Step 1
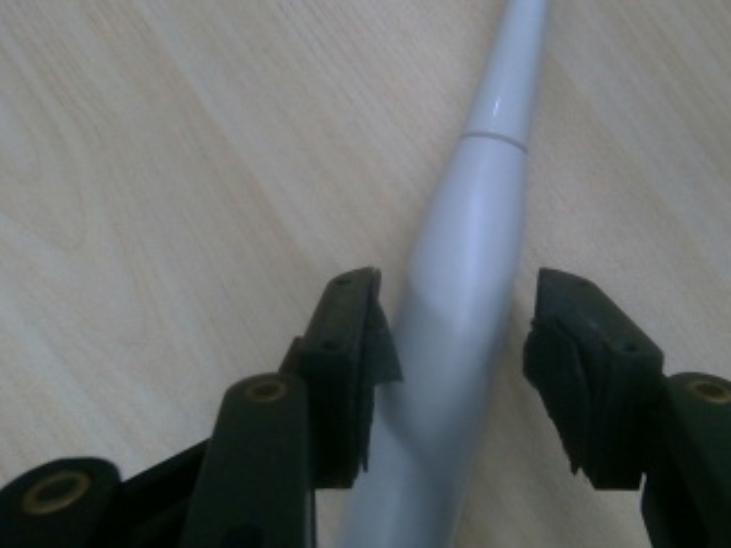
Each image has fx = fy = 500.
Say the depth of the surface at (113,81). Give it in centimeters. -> The camera is 13.9 cm from the surface at (113,81).
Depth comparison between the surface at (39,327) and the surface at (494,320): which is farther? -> The surface at (39,327) is further.
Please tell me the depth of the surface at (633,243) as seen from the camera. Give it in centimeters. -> I'd say 12.0 cm.
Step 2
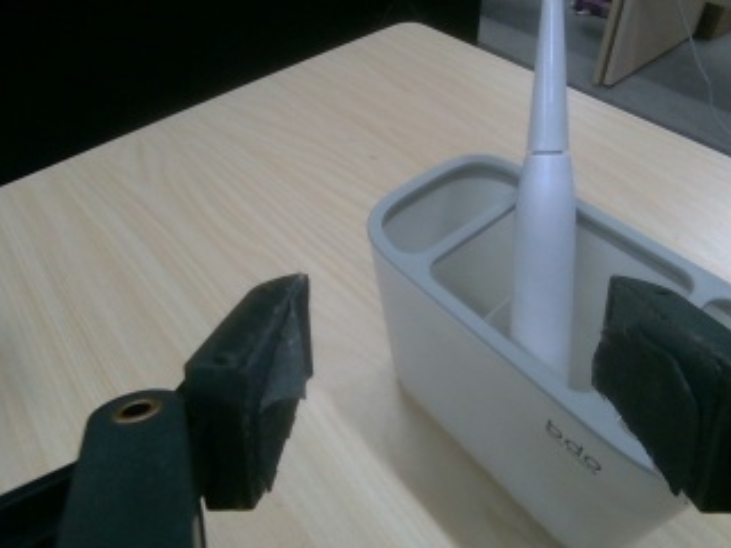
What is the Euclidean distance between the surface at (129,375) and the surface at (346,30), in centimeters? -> It comes to 56.7 cm.
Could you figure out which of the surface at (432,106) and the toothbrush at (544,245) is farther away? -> Looks like the surface at (432,106).
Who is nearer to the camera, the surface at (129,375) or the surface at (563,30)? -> The surface at (563,30) is in front.
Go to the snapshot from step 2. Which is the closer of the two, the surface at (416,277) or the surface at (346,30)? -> The surface at (416,277) is the nearer one.
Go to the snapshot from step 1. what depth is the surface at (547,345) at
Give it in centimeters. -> 8.3 cm from the camera.
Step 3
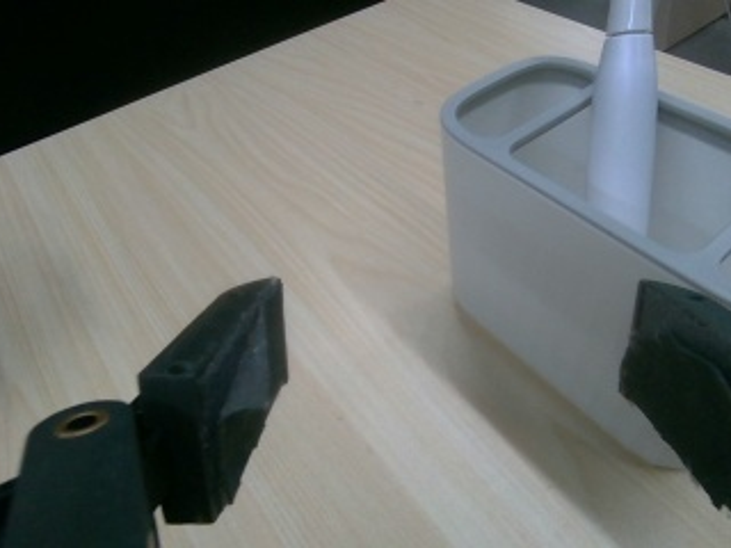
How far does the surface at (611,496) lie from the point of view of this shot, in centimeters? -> It's roughly 19.6 cm from the lens.
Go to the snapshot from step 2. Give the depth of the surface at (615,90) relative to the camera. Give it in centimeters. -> That's 145.2 cm.
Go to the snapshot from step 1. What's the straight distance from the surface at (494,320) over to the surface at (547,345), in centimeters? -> Approximately 1.0 cm.
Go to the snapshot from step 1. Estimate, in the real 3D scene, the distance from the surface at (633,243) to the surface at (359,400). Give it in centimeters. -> That's roughly 8.7 cm.
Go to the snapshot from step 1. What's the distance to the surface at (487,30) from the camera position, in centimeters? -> Around 12.8 cm.
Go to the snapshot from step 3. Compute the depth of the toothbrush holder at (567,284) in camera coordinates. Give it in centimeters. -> Roughly 17.3 cm.
